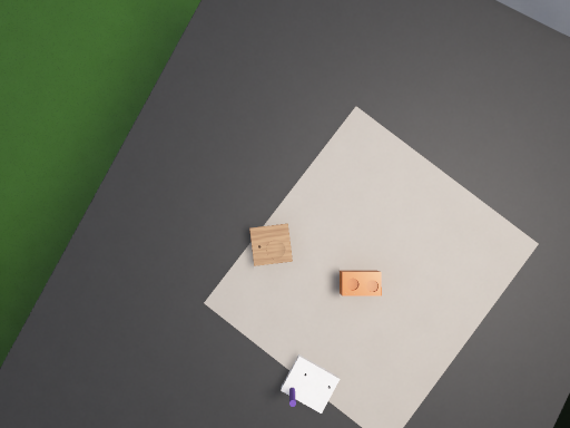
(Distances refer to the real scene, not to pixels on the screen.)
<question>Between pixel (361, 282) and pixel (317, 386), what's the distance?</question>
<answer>~191 millimeters.</answer>
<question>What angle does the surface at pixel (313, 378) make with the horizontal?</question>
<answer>~0 degrees.</answer>
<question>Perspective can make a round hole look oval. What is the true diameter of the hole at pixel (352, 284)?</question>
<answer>~20 millimeters.</answer>
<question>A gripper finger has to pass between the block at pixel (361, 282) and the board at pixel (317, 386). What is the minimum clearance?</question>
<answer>~125 millimeters.</answer>
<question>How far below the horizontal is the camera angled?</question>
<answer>~87 degrees.</answer>
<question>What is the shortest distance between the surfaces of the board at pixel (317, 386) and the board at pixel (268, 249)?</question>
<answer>~159 millimeters.</answer>
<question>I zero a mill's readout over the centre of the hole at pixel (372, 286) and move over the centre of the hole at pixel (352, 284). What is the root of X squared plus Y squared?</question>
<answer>~32 millimeters.</answer>
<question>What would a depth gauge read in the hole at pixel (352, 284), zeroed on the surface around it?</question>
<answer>~8 millimeters.</answer>
